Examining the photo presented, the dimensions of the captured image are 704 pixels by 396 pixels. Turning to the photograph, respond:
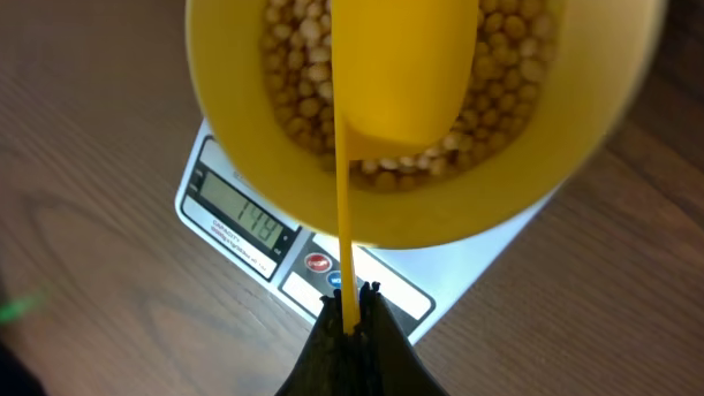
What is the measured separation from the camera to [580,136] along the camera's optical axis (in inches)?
3.62

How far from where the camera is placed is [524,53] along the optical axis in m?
0.12

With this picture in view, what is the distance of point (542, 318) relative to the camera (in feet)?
0.60

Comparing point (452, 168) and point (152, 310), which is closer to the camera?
point (452, 168)

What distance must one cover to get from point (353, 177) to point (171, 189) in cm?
14.8

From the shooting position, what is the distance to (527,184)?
9.9 cm

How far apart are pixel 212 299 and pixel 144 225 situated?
67mm

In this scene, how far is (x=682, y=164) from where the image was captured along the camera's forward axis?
0.502 feet

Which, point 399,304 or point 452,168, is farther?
point 399,304

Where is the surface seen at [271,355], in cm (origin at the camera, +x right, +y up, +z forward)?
(-5.1, -10.0, 23.8)

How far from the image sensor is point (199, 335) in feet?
0.83

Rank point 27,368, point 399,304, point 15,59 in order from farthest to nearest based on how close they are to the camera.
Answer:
point 27,368 → point 15,59 → point 399,304

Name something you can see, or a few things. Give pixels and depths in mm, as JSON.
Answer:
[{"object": "yellow scoop", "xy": [405, 67], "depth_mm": 115}, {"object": "scale", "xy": [243, 231], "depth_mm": 203}]

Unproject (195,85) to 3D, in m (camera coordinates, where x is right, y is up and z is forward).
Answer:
(-0.048, 0.035, 0.114)

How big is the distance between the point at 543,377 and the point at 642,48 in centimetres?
16.9

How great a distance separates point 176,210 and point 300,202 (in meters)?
0.13

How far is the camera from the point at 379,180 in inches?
5.29

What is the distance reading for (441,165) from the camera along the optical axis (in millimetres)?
130
